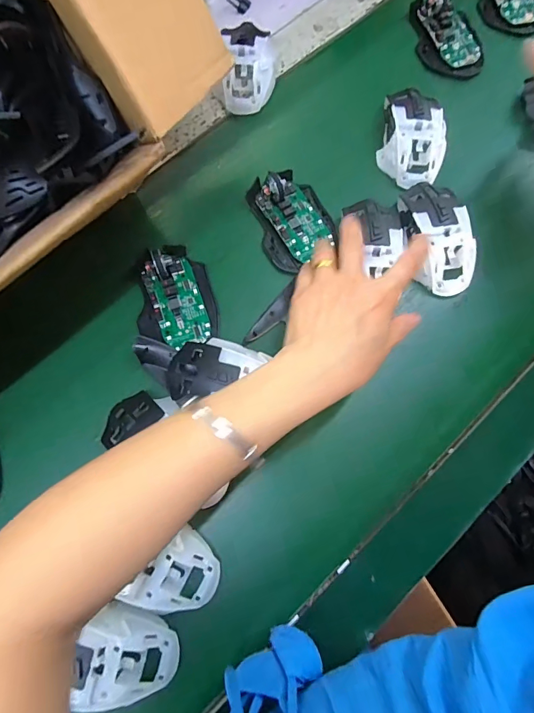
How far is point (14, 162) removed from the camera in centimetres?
25.8

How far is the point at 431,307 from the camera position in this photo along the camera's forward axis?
38.9 centimetres

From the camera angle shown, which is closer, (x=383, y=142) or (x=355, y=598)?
(x=355, y=598)

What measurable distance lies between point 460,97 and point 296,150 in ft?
0.672

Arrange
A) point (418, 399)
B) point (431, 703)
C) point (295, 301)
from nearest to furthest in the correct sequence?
point (431, 703) < point (295, 301) < point (418, 399)

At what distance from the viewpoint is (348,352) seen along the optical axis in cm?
26.6

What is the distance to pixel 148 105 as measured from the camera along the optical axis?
0.821 ft

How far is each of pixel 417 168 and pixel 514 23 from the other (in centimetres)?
24.4

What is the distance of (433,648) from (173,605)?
185 mm

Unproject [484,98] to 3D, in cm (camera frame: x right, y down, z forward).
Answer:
(24.6, -29.1, 45.3)

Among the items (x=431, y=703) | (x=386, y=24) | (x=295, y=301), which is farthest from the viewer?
(x=386, y=24)

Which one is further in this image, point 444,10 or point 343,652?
point 444,10

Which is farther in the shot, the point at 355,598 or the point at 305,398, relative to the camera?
the point at 355,598

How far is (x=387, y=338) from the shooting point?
29.2 centimetres

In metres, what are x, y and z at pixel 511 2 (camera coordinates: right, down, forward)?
(0.289, -0.418, 0.474)

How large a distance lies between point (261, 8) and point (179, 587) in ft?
2.055

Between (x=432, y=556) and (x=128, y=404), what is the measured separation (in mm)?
289

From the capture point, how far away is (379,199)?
0.414 meters

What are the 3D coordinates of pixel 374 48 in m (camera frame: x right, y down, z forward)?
(0.126, -0.362, 0.472)

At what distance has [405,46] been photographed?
1.547 feet

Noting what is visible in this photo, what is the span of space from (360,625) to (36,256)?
36.6 centimetres

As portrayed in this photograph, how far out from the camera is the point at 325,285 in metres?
0.300

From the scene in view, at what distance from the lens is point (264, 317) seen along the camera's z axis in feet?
1.247
